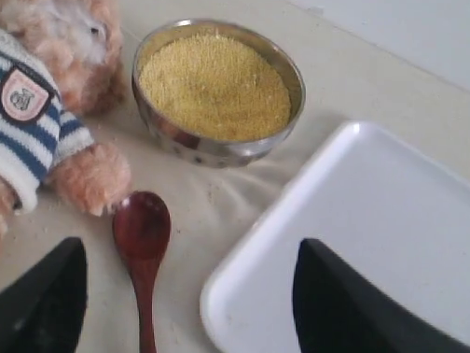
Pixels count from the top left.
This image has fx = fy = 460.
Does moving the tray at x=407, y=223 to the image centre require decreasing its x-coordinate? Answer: yes
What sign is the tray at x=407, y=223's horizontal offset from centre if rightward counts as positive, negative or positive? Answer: positive
